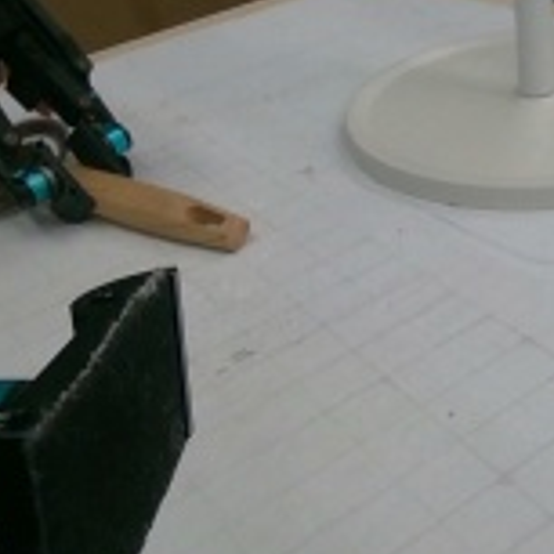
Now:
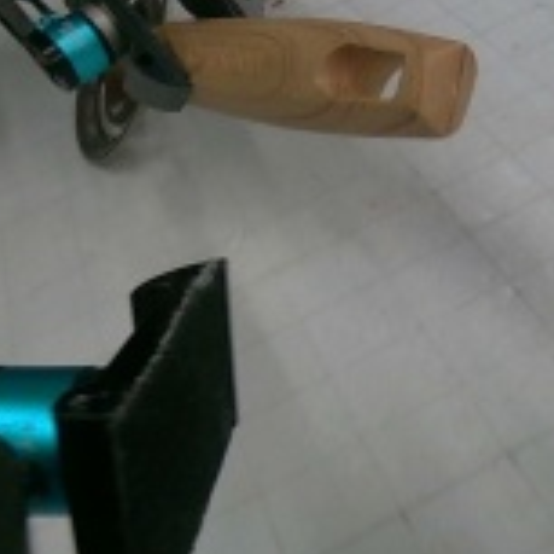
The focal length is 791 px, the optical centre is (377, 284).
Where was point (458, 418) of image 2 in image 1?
hidden
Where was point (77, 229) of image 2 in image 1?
out of view
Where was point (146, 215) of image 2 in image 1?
out of view
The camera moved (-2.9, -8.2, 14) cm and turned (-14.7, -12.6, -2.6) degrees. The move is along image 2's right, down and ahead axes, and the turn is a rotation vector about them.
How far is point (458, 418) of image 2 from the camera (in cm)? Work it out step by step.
Same point in image 1: hidden, so can't triangulate
Depth ≈ 16.2 cm
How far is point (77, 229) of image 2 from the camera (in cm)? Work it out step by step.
Same point in image 1: out of view, so can't triangulate
Depth ≈ 24.0 cm
